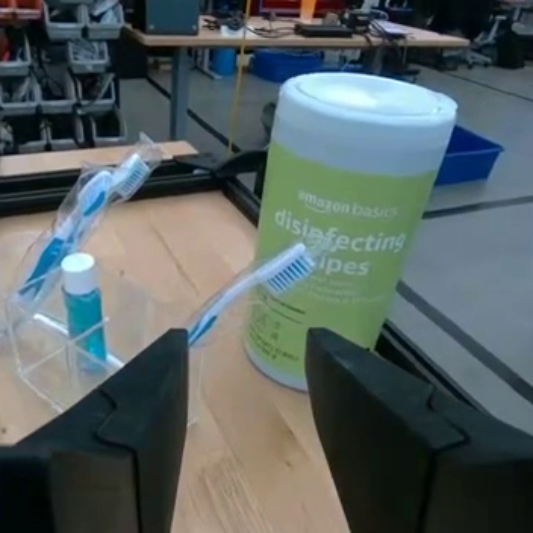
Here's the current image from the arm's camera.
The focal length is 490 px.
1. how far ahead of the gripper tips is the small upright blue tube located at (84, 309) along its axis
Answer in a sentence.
The approach-axis offset between the TCP and the small upright blue tube located at (84, 309) is 0.206 m.
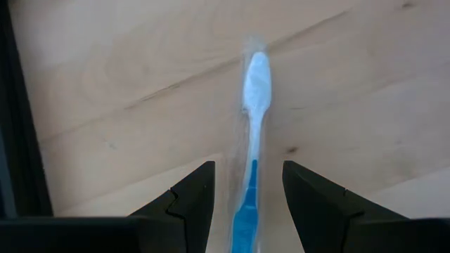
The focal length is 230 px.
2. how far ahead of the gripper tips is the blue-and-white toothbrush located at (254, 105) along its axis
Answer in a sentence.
The approach-axis offset between the TCP and the blue-and-white toothbrush located at (254, 105) is 0.020 m.
